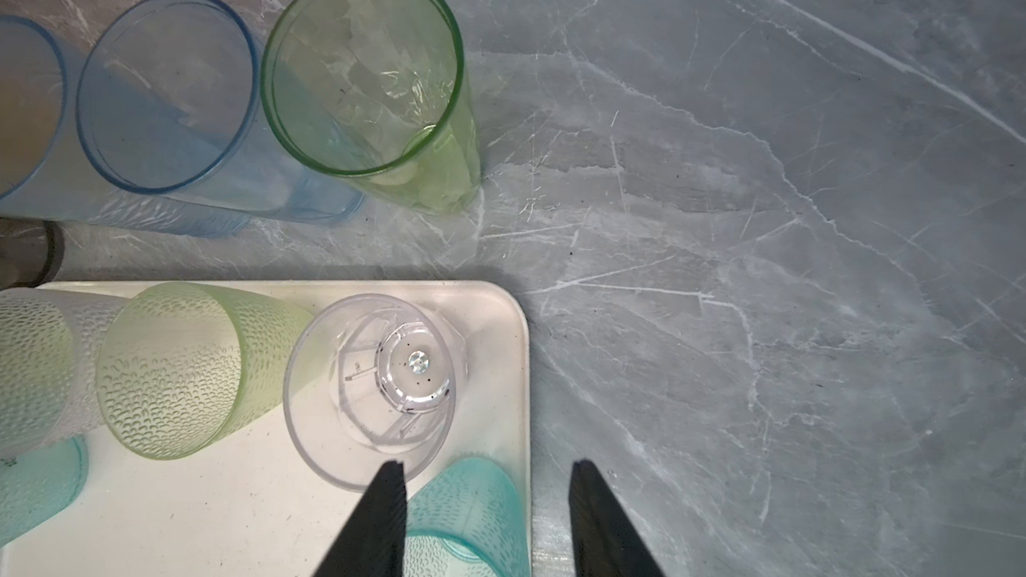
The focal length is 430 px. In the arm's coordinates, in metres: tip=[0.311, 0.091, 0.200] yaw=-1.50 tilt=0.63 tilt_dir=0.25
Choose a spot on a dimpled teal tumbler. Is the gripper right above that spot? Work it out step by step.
Dimpled teal tumbler: at (465, 540)
Going straight down, the gripper lands at: (526, 371)
Offset right in the picture ≈ -0.019 m
Offset up in the picture ≈ -0.047 m
Picture right, in the arm's axes = (cos(yaw), sin(yaw)) = (cos(-1.50), sin(-1.50)) = (0.071, -0.997)
Picture up, in the arm's axes = (-sin(yaw), cos(yaw)) = (0.997, 0.071)
Move = offset right × picture right + offset up × picture up = -0.019 × (0.071, -0.997) + (-0.047) × (0.997, 0.071) = (-0.048, 0.016) m
New position = tip + move = (0.311, 0.091) + (-0.048, 0.016) = (0.263, 0.107) m
Length of the move = √((-0.048)² + 0.016²) = 0.051 m
Lined up (within 0.02 m)? 0.051 ≥ 0.02, so no
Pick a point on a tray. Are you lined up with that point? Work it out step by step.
Tray: at (191, 543)
Going straight down, the gripper lands at: (526, 371)
Offset right in the picture ≈ -0.228 m
Offset up in the picture ≈ -0.110 m
Picture right, in the arm's axes = (cos(yaw), sin(yaw)) = (cos(-1.50), sin(-1.50)) = (0.071, -0.997)
Picture up, in the arm's axes = (-sin(yaw), cos(yaw)) = (0.997, 0.071)
Move = offset right × picture right + offset up × picture up = -0.228 × (0.071, -0.997) + (-0.110) × (0.997, 0.071) = (-0.126, 0.220) m
New position = tip + move = (0.311, 0.091) + (-0.126, 0.220) = (0.185, 0.311) m
Length of the move = √((-0.126)² + 0.220²) = 0.254 m
Lined up (within 0.02 m)? 0.254 ≥ 0.02, so no
